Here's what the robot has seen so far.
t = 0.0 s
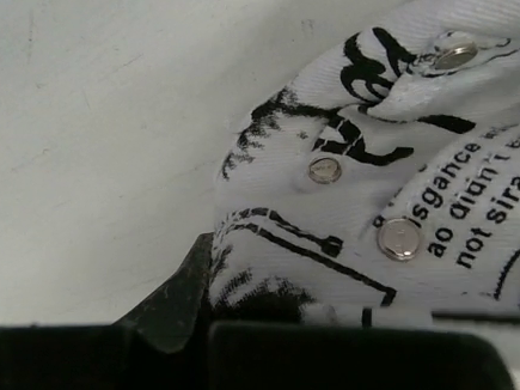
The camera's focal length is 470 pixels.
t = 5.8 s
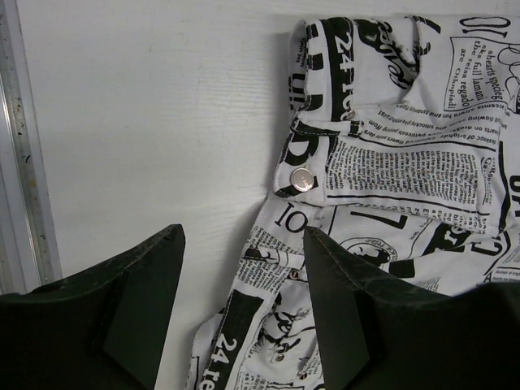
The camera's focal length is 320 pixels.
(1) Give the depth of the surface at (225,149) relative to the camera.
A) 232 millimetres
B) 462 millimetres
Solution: A) 232 millimetres
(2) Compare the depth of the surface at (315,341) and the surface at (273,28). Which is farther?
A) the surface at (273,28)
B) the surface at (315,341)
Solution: B) the surface at (315,341)
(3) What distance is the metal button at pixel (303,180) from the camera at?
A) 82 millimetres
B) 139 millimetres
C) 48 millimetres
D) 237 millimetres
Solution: D) 237 millimetres
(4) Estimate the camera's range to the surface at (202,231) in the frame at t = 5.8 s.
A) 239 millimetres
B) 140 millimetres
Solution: A) 239 millimetres
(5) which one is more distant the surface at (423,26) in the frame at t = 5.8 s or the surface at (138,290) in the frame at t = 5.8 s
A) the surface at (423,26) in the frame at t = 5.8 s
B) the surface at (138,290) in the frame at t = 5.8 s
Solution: A) the surface at (423,26) in the frame at t = 5.8 s
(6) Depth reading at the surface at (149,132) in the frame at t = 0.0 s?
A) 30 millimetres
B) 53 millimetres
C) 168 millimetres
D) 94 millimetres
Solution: C) 168 millimetres
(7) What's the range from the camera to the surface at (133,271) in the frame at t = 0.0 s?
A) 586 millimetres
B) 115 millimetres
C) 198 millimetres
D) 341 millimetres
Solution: C) 198 millimetres
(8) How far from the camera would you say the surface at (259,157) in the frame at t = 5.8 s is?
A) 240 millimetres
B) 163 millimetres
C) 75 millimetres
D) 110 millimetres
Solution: A) 240 millimetres
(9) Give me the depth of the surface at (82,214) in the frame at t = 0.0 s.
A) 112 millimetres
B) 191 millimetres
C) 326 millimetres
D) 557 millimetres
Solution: B) 191 millimetres
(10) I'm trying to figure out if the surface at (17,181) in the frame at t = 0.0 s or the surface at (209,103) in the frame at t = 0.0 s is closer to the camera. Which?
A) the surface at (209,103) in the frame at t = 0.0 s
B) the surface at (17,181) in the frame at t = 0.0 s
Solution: A) the surface at (209,103) in the frame at t = 0.0 s
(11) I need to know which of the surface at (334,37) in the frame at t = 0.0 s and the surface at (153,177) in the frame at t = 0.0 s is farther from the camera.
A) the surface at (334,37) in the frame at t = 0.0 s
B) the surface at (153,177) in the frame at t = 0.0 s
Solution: B) the surface at (153,177) in the frame at t = 0.0 s
